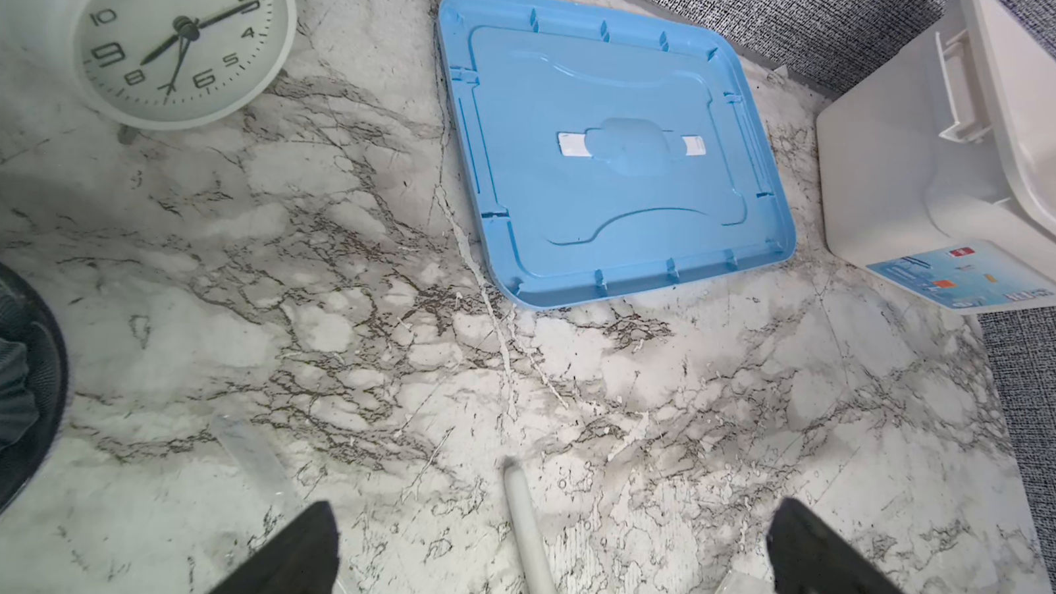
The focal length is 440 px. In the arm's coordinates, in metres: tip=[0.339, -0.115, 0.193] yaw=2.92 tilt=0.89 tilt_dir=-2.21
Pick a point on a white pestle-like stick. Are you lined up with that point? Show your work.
White pestle-like stick: at (533, 546)
Spot straight below the gripper: (399, 470)
Gap right in the picture ≈ 0.079 m
Gap up in the picture ≈ -0.042 m
Picture right, in the arm's axes = (cos(yaw), sin(yaw)) = (cos(2.92), sin(2.92)) = (-0.976, 0.220)
Picture up, in the arm's axes = (-sin(yaw), cos(yaw)) = (-0.220, -0.976)
Move = gap right * picture right + gap up * picture up = 0.079 * (-0.976, 0.220) + (-0.042) * (-0.220, -0.976) = (-0.068, 0.058) m
New position = tip + move = (0.339, -0.115) + (-0.068, 0.058) = (0.271, -0.057) m
Length of the move = sqrt((-0.068)^2 + 0.058^2) = 0.089 m
Lined up (within 0.02 m)? 0.089 >= 0.02, so no
